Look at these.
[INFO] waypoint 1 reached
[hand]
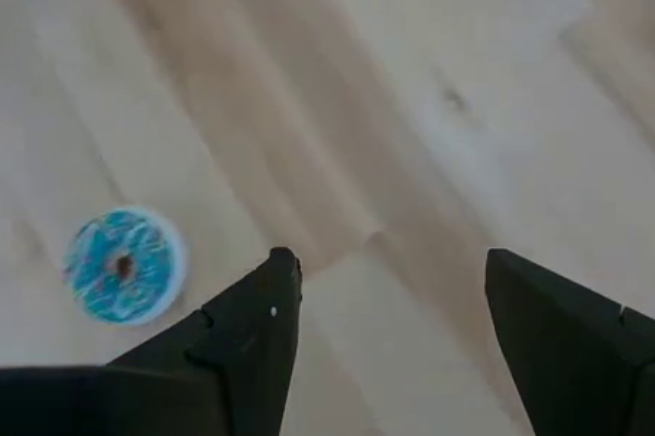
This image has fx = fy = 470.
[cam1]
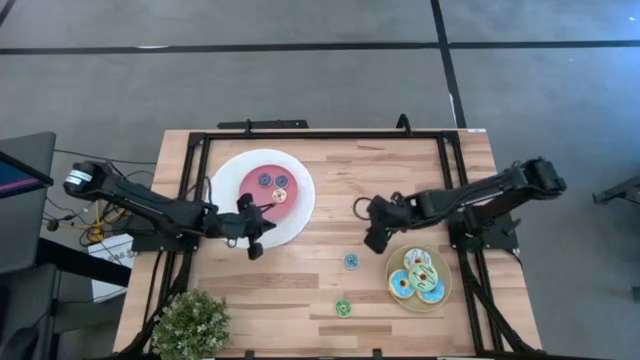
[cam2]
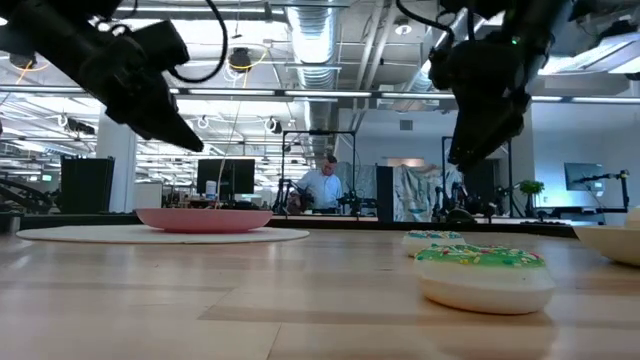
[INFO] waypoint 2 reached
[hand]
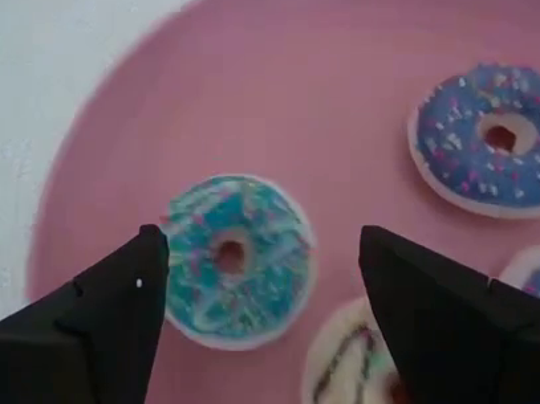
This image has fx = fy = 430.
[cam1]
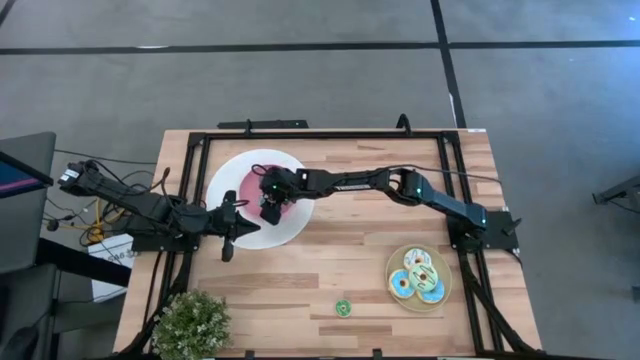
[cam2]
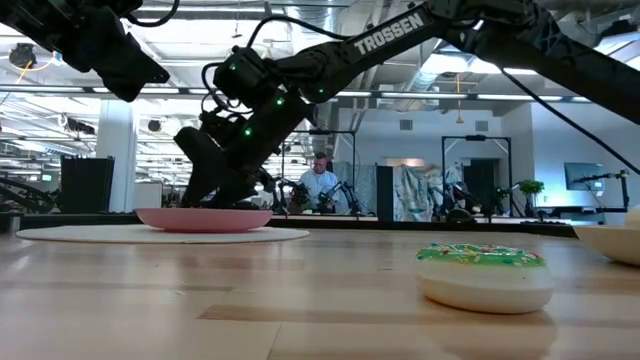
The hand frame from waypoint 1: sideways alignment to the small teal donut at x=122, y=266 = Left: 102mm
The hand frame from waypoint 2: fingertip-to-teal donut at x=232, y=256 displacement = Left: 8mm / down: 7mm / forward: 6mm
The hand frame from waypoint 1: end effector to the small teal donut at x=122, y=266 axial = 69mm
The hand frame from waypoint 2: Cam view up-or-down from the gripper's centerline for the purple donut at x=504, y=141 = Up
